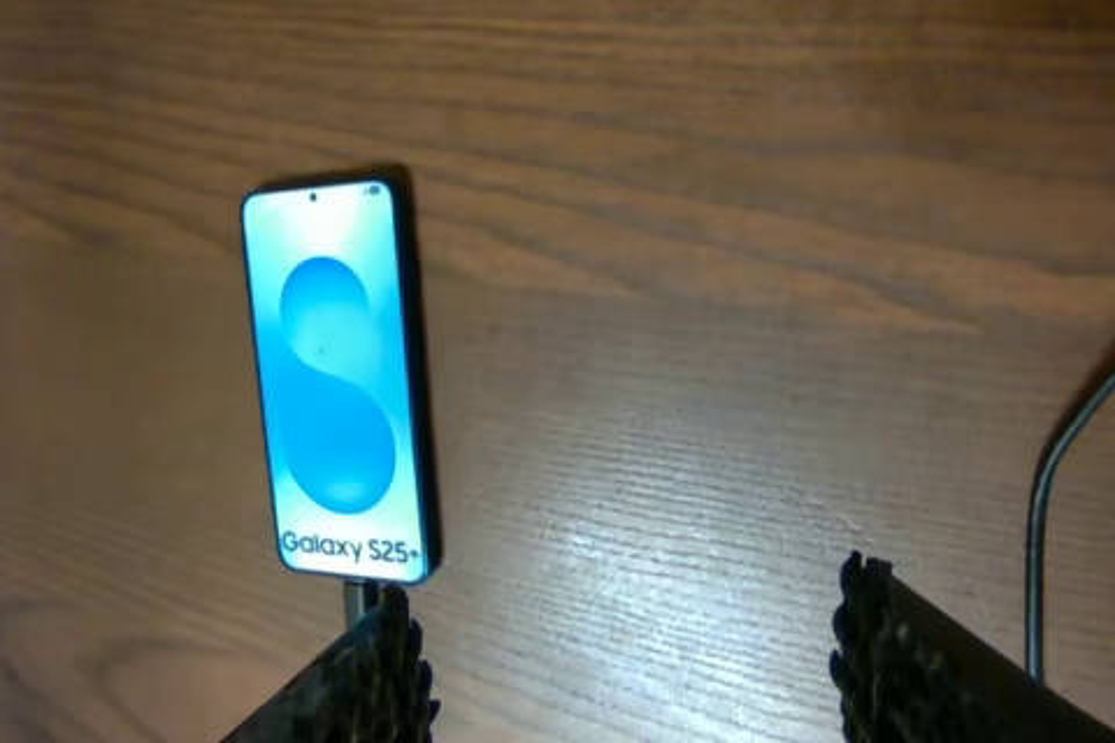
Prompt: How long is the phone, as best you can tell?
Response: 158 millimetres

